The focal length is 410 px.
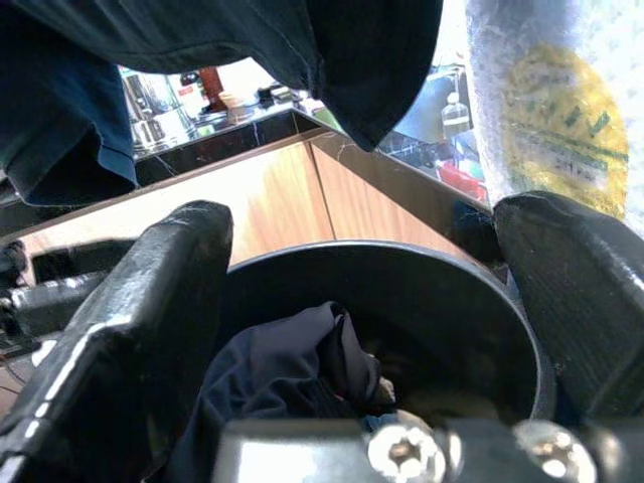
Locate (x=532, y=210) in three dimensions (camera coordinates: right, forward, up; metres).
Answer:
(0.046, 0.086, 0.006)

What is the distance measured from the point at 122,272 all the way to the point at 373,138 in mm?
185

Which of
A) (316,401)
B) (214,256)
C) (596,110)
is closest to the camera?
(214,256)

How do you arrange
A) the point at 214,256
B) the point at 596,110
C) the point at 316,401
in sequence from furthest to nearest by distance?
the point at 316,401 > the point at 596,110 > the point at 214,256

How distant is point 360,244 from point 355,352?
0.113m

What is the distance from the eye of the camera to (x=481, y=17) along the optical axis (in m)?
0.224

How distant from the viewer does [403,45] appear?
0.683ft

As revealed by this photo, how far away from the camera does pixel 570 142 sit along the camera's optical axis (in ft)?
0.651

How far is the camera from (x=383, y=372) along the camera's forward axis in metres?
0.472

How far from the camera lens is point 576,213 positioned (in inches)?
2.96

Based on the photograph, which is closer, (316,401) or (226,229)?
(226,229)

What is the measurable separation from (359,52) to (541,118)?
0.102 meters

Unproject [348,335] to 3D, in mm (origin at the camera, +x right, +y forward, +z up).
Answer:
(30, 419, -103)

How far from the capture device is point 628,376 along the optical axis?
0.198 feet

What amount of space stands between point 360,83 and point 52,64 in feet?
1.003

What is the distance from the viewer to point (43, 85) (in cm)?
35.5

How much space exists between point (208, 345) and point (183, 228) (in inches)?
0.91

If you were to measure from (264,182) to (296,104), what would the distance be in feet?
0.978

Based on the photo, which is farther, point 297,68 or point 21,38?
point 21,38

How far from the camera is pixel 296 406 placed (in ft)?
1.018

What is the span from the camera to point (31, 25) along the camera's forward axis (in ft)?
1.133

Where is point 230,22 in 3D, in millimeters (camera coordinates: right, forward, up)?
(-50, 228, 122)

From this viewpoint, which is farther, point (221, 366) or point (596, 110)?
point (221, 366)
